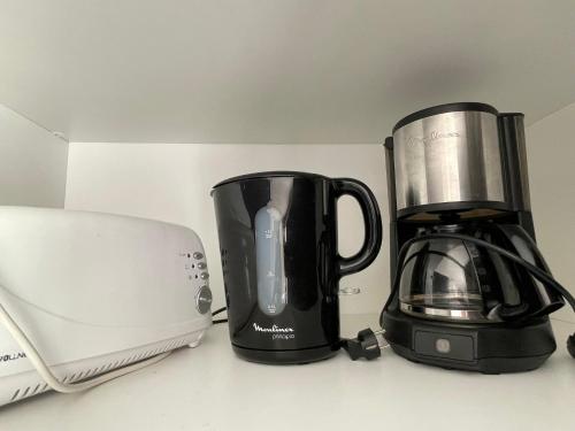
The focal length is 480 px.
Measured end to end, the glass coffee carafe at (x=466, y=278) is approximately 7.4 in.
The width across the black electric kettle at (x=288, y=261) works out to 9.3 in.
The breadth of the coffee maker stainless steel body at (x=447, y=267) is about 6.9 in.
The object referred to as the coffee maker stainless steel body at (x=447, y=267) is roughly 13.0 in long.
